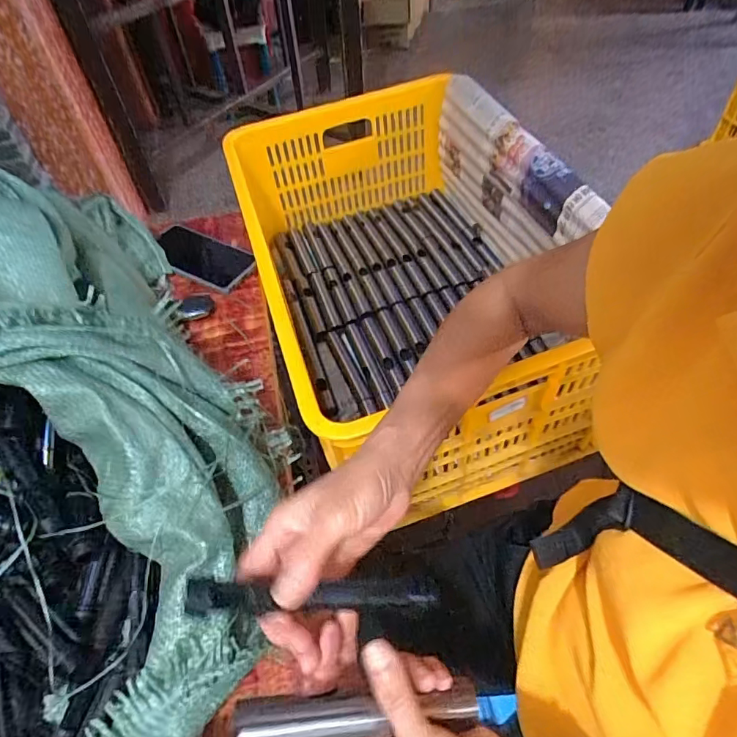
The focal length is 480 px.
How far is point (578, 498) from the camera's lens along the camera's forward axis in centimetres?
47.1

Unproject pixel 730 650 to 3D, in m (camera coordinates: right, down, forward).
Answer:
(0.163, 0.127, 0.218)

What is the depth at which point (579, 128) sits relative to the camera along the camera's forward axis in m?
2.01

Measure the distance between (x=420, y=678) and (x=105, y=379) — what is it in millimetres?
307

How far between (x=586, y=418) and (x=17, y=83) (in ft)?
5.38

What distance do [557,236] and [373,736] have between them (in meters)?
0.58

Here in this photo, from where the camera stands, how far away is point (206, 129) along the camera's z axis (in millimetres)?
1942

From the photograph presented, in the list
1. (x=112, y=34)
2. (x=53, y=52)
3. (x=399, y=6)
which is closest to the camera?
(x=53, y=52)

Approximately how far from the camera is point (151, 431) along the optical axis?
370mm

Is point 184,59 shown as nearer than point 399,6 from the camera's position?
Yes

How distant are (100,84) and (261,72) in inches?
39.40

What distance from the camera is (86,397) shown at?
361mm

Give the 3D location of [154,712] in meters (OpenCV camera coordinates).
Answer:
(-0.141, 0.227, 0.320)

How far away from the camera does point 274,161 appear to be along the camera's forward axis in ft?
2.69

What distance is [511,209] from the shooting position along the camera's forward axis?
72.1 centimetres

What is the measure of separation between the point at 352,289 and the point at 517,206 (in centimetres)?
28.5

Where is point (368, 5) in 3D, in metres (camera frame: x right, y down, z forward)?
(0.002, -1.619, 2.158)

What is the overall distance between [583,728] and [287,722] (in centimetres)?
24.1

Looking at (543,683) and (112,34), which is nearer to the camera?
(543,683)

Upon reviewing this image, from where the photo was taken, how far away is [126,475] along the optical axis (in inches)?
14.22

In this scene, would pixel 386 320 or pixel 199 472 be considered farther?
pixel 386 320

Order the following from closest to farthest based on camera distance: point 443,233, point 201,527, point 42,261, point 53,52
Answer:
1. point 201,527
2. point 42,261
3. point 443,233
4. point 53,52

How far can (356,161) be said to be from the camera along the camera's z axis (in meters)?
0.85
